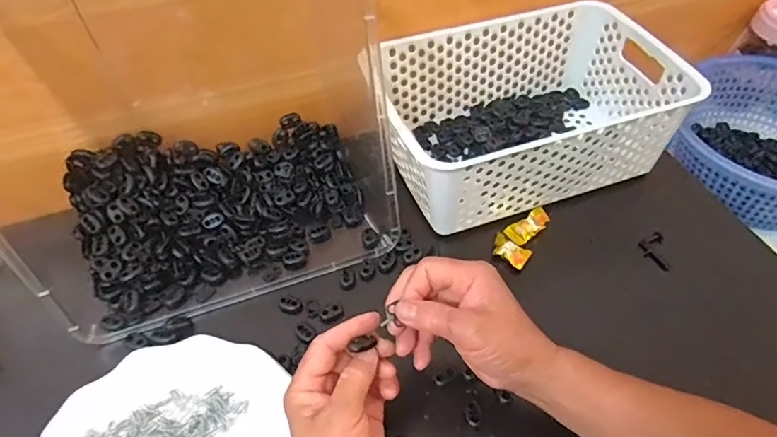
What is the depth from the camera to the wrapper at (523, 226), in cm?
52.2
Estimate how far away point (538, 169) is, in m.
0.495
